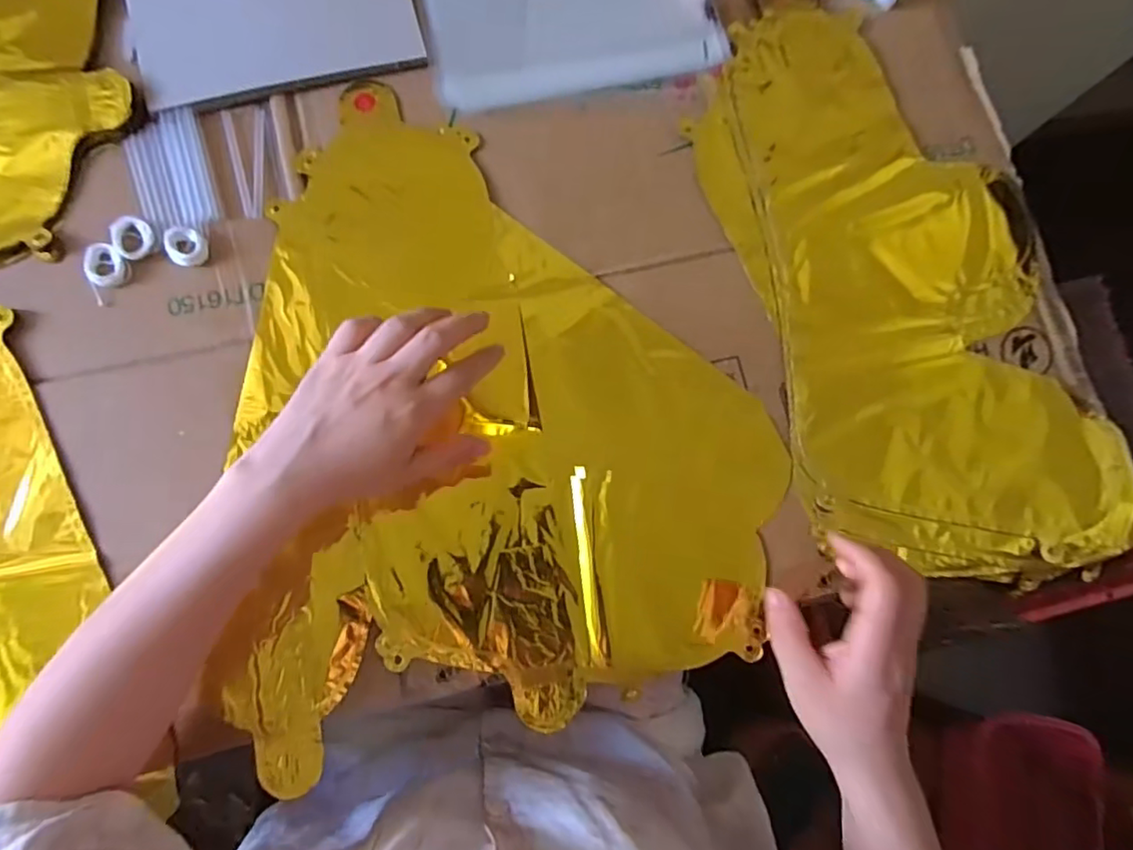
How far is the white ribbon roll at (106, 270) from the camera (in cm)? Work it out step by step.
Endpoints: (104, 242), (104, 306)
True span ~ 4.2 cm
Apparent span = 306 - 242 = 64 px
Focal length ~ 610 px
Distance = focal length * true span / apparent span = 610 * 4.2 / 64 = 40.0 cm
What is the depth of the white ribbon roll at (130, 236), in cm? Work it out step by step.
Endpoints: (109, 238), (157, 238)
True span ~ 3.2 cm
Apparent span = 157 - 109 = 48 px
Distance = focal length * true span / apparent span = 610 * 3.2 / 48 = 40.7 cm
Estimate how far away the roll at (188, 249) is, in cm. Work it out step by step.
Endpoints: (162, 246), (209, 246)
True span ~ 3.1 cm
Apparent span = 209 - 162 = 47 px
Distance = focal length * true span / apparent span = 610 * 3.1 / 47 = 40.2 cm
